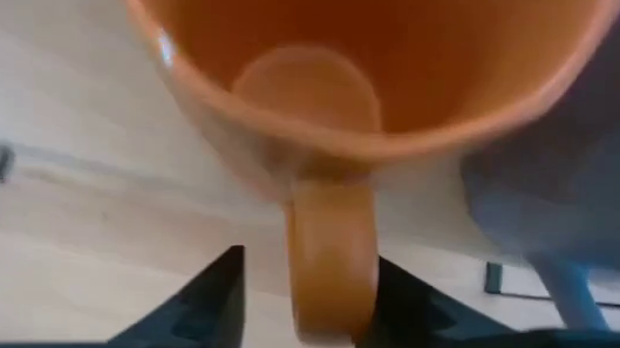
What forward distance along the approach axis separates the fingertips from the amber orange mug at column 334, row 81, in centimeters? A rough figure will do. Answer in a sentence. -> The forward distance from the fingertips along the approach axis to the amber orange mug at column 334, row 81 is 4 cm.
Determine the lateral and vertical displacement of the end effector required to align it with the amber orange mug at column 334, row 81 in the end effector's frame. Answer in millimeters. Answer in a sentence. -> The in-plane displacement from the gripper axis to the amber orange mug at column 334, row 81 amounts to 16 mm right and 47 mm up.
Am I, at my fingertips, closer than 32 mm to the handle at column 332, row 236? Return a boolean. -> False
